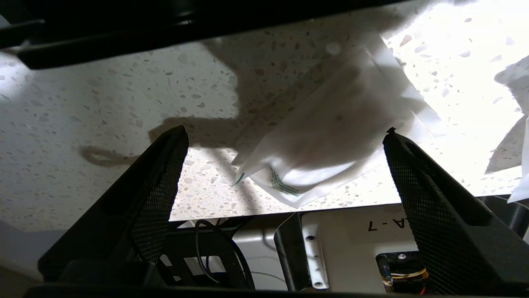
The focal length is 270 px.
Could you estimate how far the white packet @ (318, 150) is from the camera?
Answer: 0.140 m
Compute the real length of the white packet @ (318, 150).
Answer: 0.100 m
